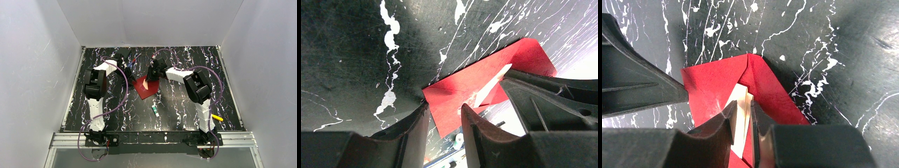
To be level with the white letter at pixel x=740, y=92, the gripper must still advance 1.1 cm.
